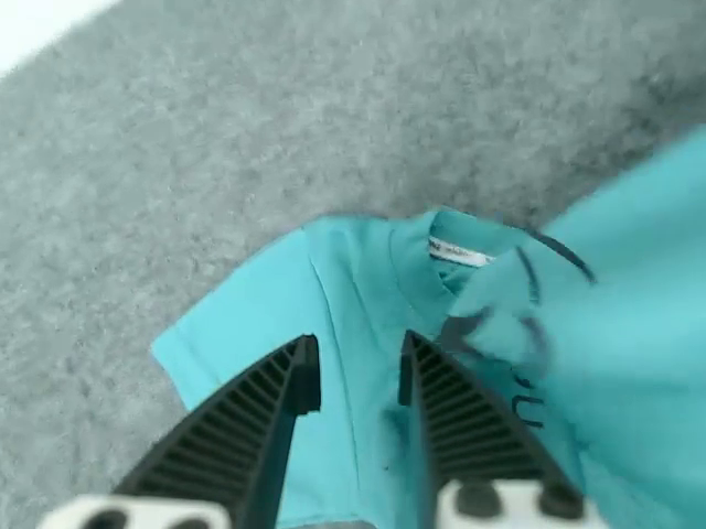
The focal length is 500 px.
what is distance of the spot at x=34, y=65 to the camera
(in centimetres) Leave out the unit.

33.9

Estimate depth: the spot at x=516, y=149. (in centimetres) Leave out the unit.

25.5

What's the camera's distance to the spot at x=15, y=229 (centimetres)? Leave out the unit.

30.1

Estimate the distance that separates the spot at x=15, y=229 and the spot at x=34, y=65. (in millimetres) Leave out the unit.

121

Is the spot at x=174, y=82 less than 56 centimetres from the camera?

Yes

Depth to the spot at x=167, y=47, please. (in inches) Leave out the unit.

12.6

